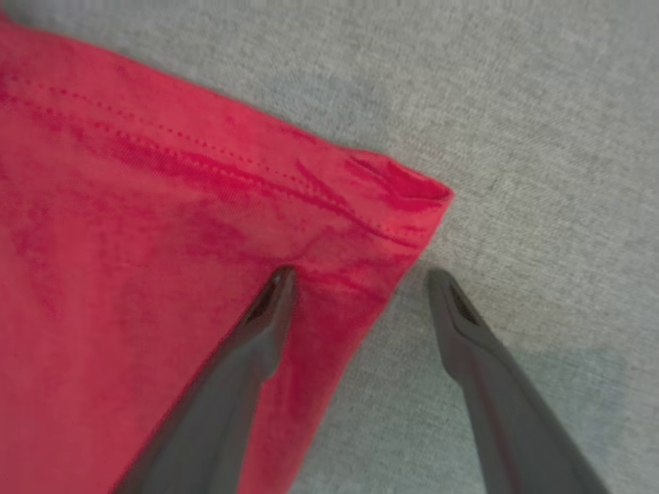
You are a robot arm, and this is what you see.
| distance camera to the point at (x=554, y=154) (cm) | 10 |
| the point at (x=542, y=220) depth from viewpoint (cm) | 11 |
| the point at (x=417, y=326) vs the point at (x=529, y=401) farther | point at (x=417, y=326) |
